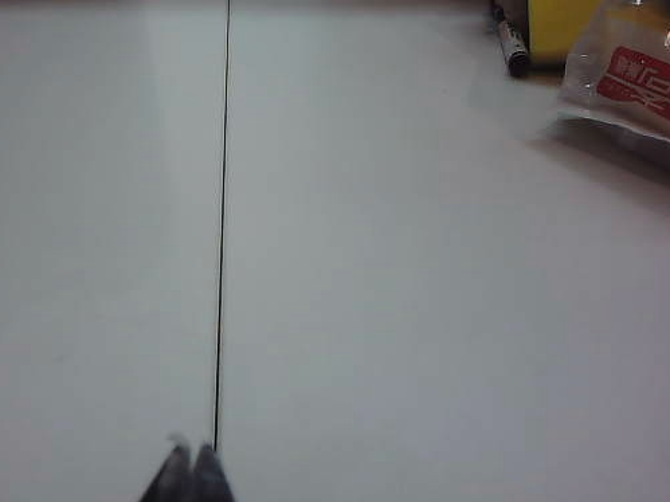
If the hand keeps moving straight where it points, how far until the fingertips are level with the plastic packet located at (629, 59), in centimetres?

28.0

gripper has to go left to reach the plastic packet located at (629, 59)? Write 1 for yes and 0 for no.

0

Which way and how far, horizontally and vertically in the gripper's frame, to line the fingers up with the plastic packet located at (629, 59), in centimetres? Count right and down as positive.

(21.3, 2.4)

